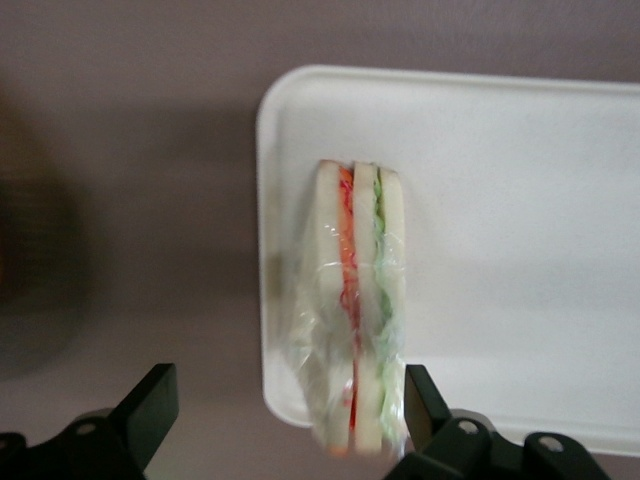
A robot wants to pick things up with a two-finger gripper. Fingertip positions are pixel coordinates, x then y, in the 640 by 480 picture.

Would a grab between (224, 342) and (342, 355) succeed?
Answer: No

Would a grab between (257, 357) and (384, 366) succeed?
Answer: No

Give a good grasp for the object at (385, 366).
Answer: [[289, 369], [412, 386]]

